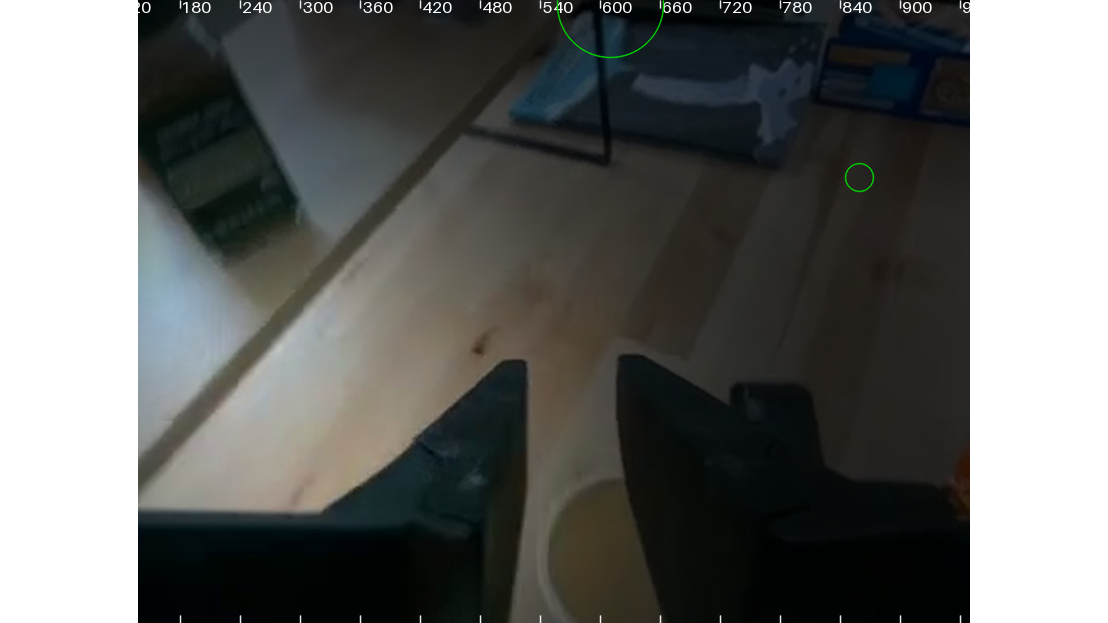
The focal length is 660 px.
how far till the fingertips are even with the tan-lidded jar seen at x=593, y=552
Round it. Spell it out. seven centimetres
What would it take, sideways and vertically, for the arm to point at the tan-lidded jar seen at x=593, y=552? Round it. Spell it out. right: two centimetres; down: ten centimetres
